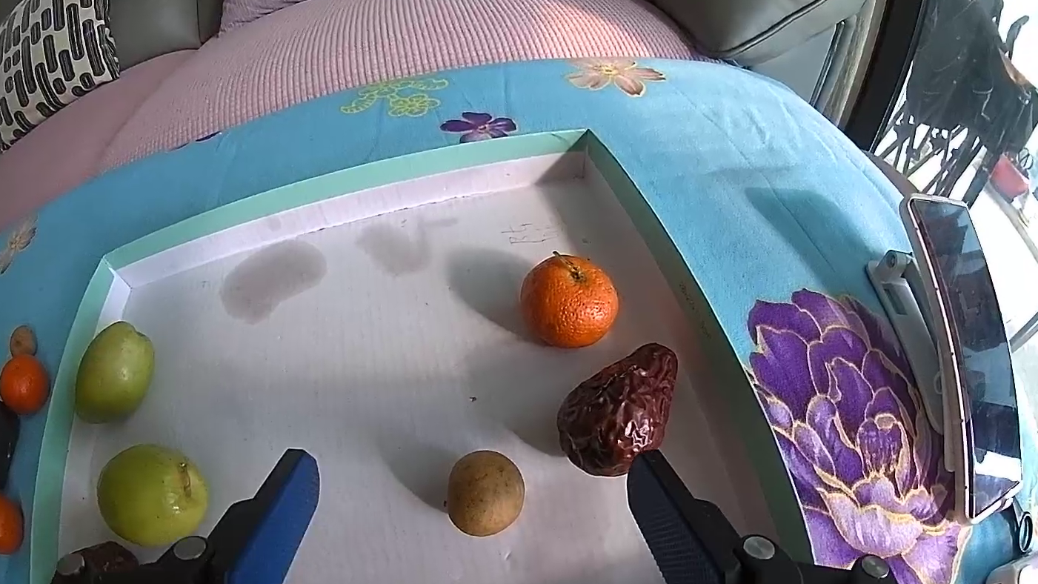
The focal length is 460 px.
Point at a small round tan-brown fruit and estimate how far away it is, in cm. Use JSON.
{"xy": [486, 488], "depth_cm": 12.8}
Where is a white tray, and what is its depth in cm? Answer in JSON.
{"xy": [350, 327], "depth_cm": 19.4}
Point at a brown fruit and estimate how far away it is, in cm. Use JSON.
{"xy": [613, 418], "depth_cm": 12.9}
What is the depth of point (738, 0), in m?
0.327
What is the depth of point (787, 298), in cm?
17.8
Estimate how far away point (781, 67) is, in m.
0.378
